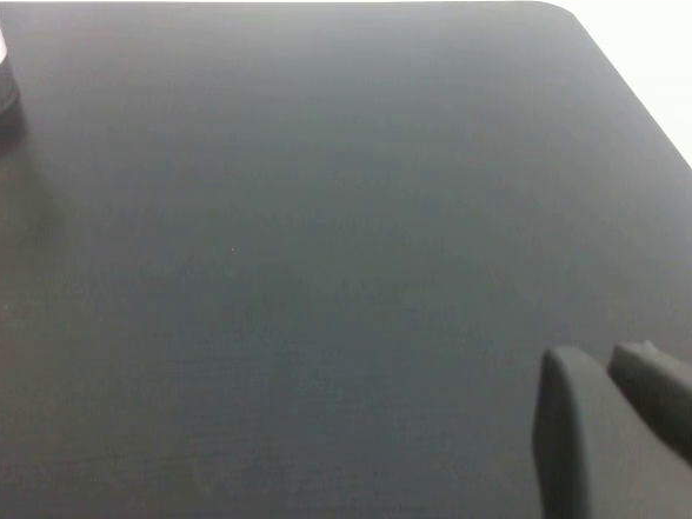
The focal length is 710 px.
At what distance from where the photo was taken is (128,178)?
0.389 meters

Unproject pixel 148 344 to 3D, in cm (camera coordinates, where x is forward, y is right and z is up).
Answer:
(29.3, -8.2, -3.5)

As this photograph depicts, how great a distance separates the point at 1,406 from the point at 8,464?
2.7 centimetres

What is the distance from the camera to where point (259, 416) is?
10.65 inches

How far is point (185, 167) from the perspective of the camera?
40.3 cm

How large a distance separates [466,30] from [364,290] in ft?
1.218

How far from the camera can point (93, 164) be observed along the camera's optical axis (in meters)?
0.396

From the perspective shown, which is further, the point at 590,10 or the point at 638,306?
the point at 590,10

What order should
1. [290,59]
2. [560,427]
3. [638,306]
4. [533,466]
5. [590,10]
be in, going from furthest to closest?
1. [590,10]
2. [290,59]
3. [638,306]
4. [533,466]
5. [560,427]

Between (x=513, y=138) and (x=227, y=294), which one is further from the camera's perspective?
(x=513, y=138)

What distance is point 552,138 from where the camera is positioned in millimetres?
478

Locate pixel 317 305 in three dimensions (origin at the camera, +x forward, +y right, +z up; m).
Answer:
(0.323, -0.013, -0.021)

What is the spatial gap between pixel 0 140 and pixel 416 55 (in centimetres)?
31.5

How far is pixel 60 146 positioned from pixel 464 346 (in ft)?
0.844

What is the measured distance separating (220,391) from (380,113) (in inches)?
10.37

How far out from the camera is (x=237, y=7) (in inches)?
24.11

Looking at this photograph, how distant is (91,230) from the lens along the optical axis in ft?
1.145

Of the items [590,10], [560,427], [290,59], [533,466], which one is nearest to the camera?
[560,427]

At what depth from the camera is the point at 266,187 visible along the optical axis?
0.395 m

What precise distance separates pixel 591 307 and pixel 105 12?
0.447m

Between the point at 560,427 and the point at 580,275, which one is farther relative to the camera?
the point at 580,275

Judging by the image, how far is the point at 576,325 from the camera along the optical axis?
331mm

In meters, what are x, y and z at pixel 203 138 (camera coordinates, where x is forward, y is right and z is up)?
(0.431, -0.087, 0.074)
